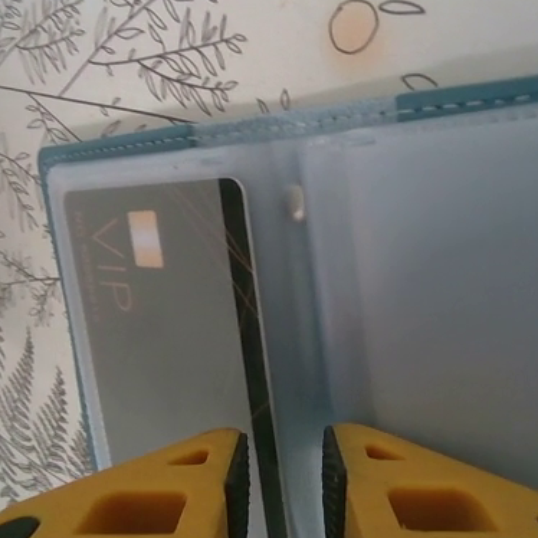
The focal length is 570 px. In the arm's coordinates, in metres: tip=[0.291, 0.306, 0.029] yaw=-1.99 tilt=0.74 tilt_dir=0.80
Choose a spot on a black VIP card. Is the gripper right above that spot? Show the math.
Black VIP card: pixel (161, 249)
Where the gripper would land: (324, 428)
Gap right in the image ~ -0.038 m
Gap up in the image ~ 0.028 m
Image right, in the arm's axes = (cos(yaw), sin(yaw)) = (cos(-1.99), sin(-1.99)) = (-0.407, -0.913)
Image up, in the arm's axes = (-sin(yaw), cos(yaw)) = (0.913, -0.407)
Move = gap right * image right + gap up * image up = -0.038 * (-0.407, -0.913) + 0.028 * (0.913, -0.407) = (0.041, 0.023) m
New position = tip + move = (0.291, 0.306) + (0.041, 0.023) = (0.332, 0.329) m
Length of the move = sqrt(0.041**2 + 0.023**2) = 0.047 m
Lined up (within 0.02 m)? 0.047 >= 0.02, so no
